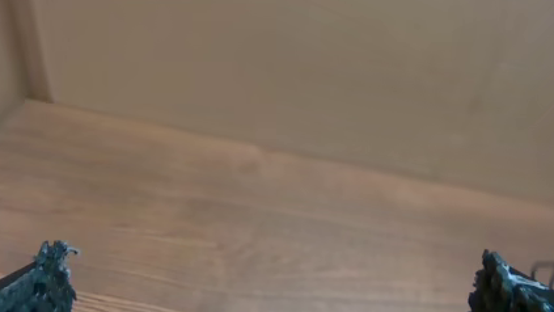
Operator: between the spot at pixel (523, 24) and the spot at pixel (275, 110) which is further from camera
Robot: That would be the spot at pixel (275, 110).
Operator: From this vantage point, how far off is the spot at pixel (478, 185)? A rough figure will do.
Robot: I'd estimate 88 cm.
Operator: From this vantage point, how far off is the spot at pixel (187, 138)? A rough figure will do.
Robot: Roughly 86 cm.
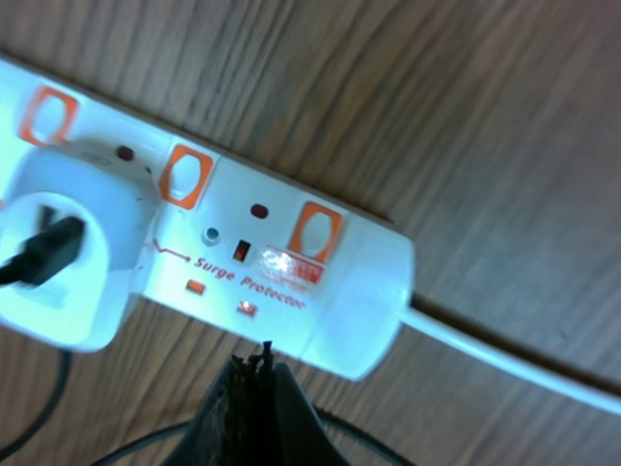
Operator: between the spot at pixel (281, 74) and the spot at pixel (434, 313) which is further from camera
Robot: That would be the spot at pixel (434, 313).
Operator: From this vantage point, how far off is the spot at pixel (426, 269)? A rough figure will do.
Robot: I'd estimate 20 cm.
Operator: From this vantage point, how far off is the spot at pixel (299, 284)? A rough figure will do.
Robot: Roughly 17 cm.
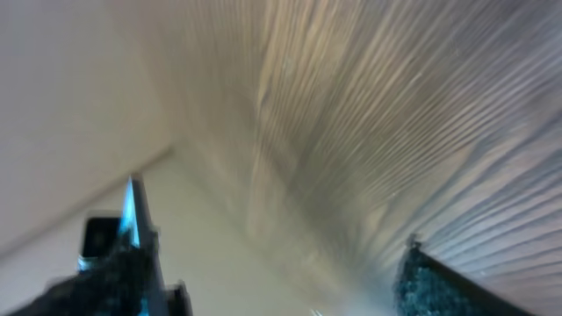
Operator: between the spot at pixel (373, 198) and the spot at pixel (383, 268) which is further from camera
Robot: That would be the spot at pixel (383, 268).
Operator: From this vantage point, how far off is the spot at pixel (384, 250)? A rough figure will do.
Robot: I'd estimate 30 cm.
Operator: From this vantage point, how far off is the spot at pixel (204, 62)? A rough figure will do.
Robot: Roughly 35 cm.
